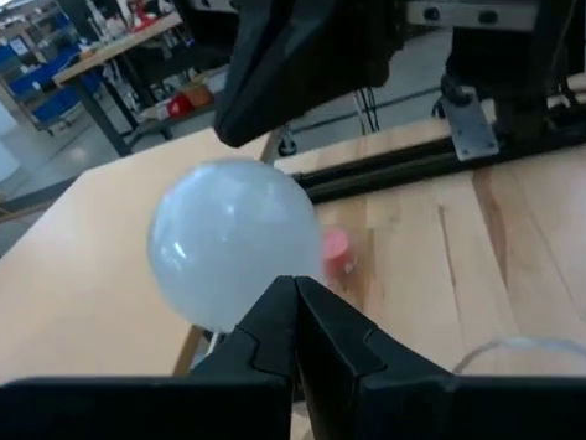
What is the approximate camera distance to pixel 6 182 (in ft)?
13.660

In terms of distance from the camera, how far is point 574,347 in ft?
1.112

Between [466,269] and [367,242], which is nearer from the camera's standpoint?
[466,269]

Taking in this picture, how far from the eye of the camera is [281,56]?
0.145 metres

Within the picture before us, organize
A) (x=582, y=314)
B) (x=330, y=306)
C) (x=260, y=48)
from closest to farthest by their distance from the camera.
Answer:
(x=330, y=306) < (x=260, y=48) < (x=582, y=314)

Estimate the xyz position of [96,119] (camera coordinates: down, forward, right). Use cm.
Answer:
(-67.8, 259.9, -133.2)

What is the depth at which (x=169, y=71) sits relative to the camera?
8.982ft

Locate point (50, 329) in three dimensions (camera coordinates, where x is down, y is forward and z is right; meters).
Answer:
(0.181, 0.628, -0.403)

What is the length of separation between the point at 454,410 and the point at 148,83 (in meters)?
3.176

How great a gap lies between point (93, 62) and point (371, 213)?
2196mm

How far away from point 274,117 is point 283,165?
61.3cm

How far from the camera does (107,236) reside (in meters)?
0.816

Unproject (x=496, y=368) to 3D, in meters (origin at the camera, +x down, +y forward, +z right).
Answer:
(0.124, 0.348, 0.169)

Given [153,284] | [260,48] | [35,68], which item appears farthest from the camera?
[35,68]

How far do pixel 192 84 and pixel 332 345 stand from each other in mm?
2752

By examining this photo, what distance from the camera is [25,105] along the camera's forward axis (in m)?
4.859

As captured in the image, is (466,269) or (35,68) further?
(35,68)

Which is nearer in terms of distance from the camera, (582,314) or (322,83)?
(322,83)

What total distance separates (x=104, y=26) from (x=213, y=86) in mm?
725

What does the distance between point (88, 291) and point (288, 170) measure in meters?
0.416

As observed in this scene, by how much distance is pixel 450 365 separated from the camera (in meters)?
0.363

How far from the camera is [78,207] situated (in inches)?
39.64

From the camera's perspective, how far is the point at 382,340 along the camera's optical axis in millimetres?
71
